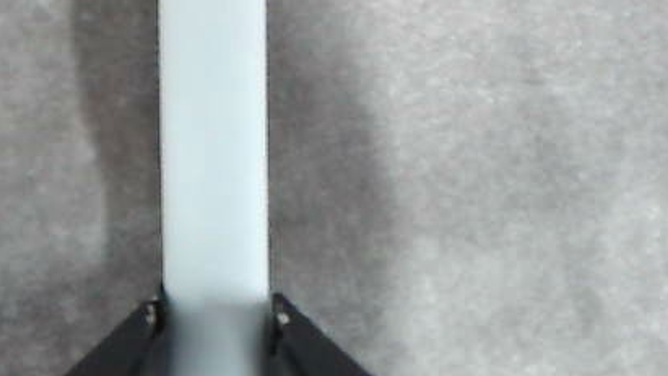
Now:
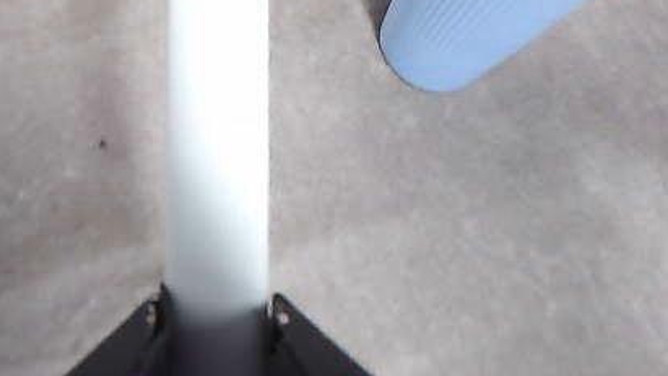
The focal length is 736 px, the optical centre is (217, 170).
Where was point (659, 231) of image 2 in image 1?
out of view
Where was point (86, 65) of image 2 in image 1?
out of view
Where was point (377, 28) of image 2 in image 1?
out of view
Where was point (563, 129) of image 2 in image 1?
out of view
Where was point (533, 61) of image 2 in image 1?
out of view
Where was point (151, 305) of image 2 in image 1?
on the gripper
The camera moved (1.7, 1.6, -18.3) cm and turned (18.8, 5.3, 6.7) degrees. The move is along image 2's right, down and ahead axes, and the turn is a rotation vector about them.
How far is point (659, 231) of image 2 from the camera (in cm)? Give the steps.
In image 1: out of view, so can't triangulate
Estimated depth ≈ 37.1 cm
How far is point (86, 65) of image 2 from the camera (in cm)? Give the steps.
In image 1: out of view, so can't triangulate
Estimated depth ≈ 34.4 cm
